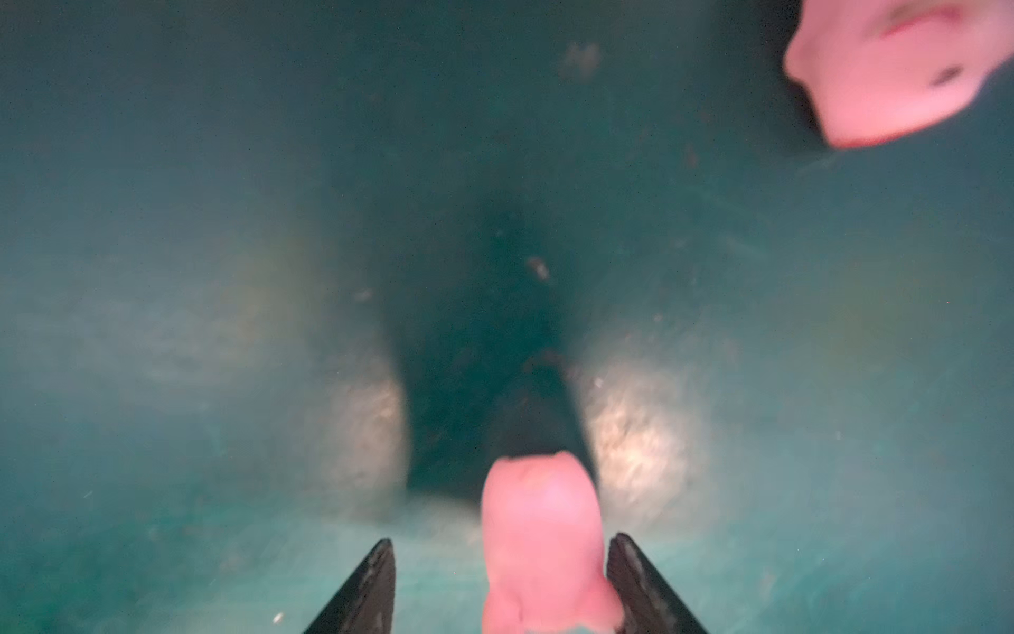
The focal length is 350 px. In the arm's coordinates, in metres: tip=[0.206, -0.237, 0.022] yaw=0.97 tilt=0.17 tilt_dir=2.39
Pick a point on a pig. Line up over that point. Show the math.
Pig: pixel (541, 549)
Spot straight below the gripper: (500, 545)
Offset right in the picture ≈ 0.010 m
Offset up in the picture ≈ 0.007 m
Picture right, in the arm's axes = (cos(yaw), sin(yaw)) = (cos(0.97), sin(0.97)) = (0.565, 0.825)
Picture up, in the arm's axes = (-sin(yaw), cos(yaw)) = (-0.825, 0.565)
Move = offset right × picture right + offset up × picture up = 0.010 × (0.565, 0.825) + 0.007 × (-0.825, 0.565) = (0.000, 0.012) m
Target = tip + move = (0.206, -0.237) + (0.000, 0.012) = (0.206, -0.225) m
Distance to move = √(0.000² + 0.012²) = 0.012 m
Lined up before moving (within 0.02 m)? 0.012 < 0.02, so yes
